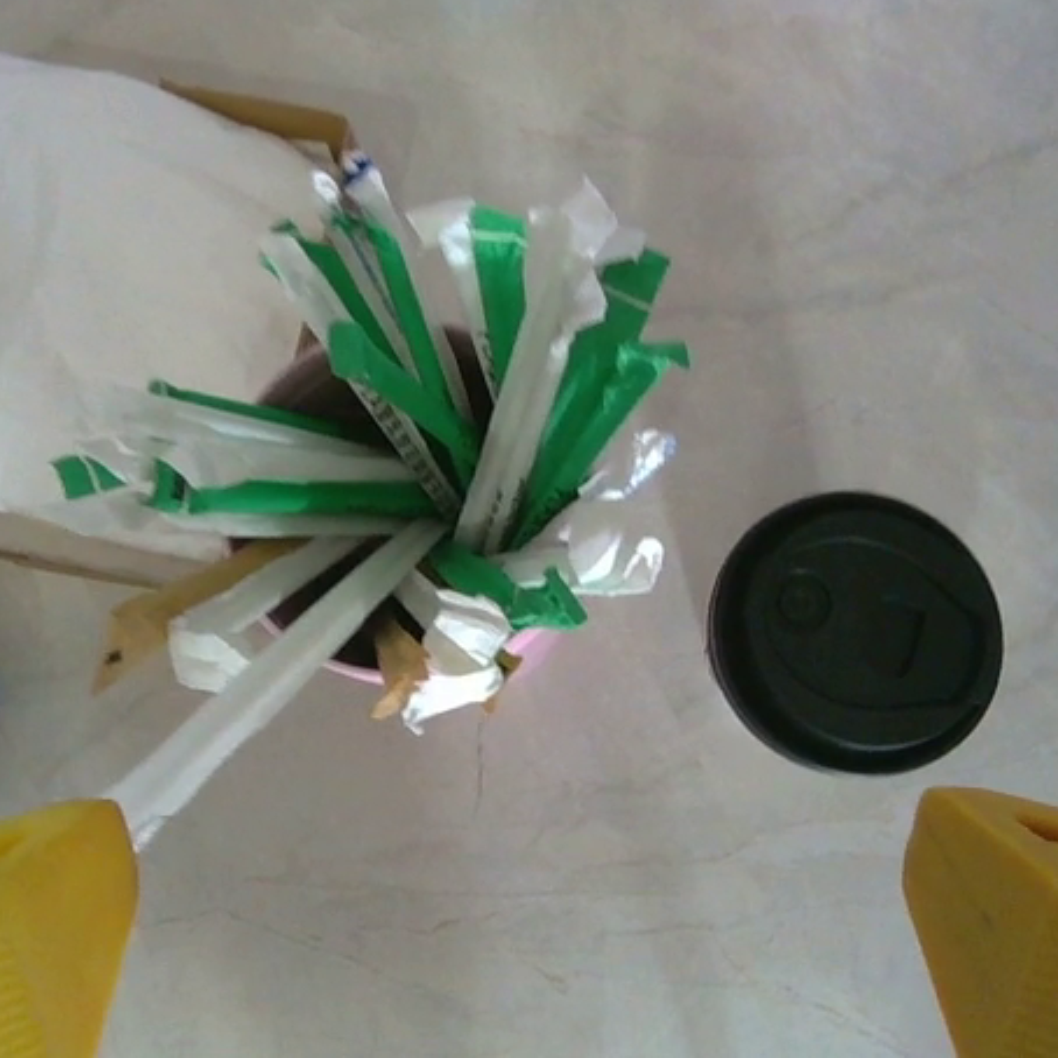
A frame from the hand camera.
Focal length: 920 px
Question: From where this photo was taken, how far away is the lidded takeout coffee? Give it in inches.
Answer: Estimated at 10.8 inches.

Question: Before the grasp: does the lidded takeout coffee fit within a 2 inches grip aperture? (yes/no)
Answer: No.

